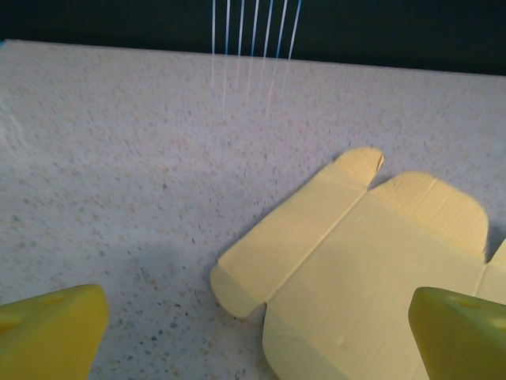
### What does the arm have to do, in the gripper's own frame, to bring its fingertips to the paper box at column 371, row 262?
8.2cm to the right, 7.4cm down, 10.7cm forward

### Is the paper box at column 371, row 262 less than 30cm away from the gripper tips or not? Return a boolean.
true

